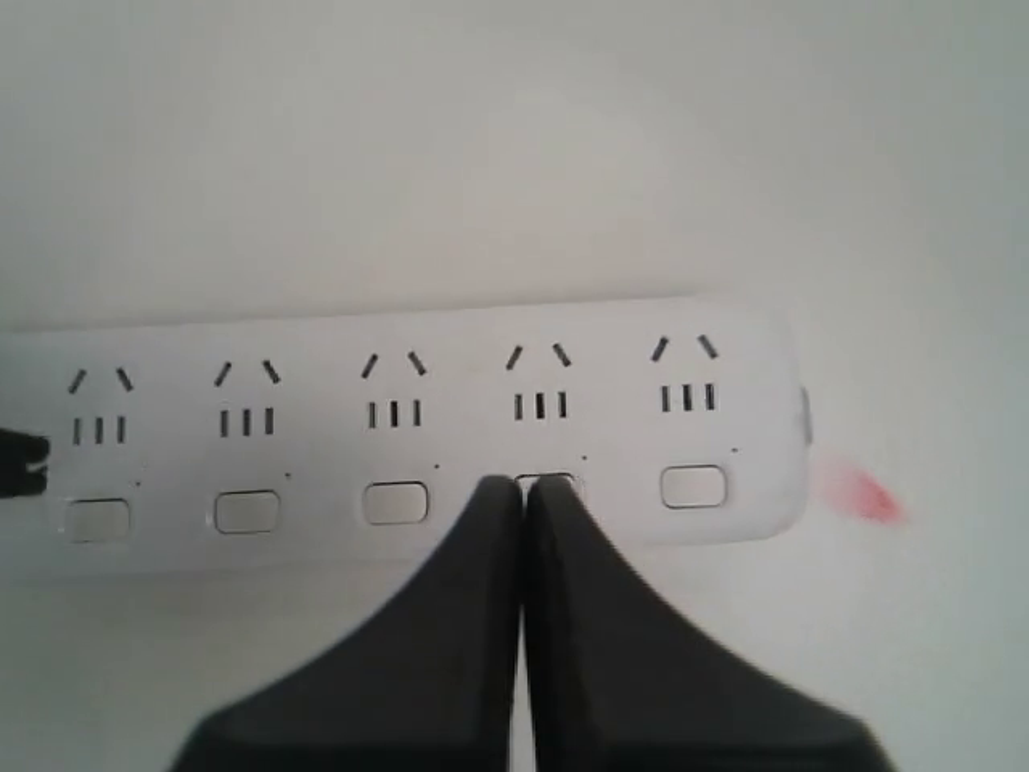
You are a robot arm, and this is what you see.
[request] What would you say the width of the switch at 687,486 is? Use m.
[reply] about 0.011 m
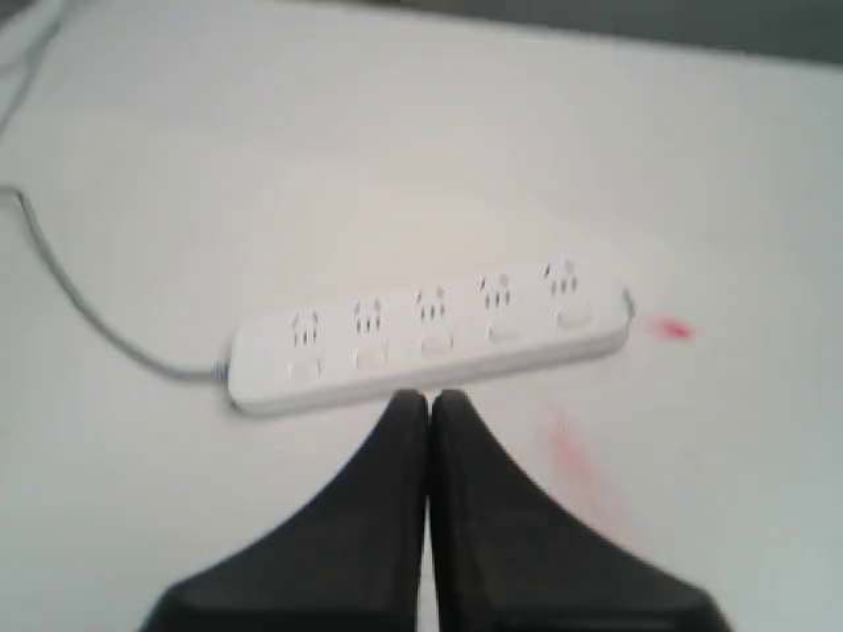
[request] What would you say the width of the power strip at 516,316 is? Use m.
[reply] about 0.064 m
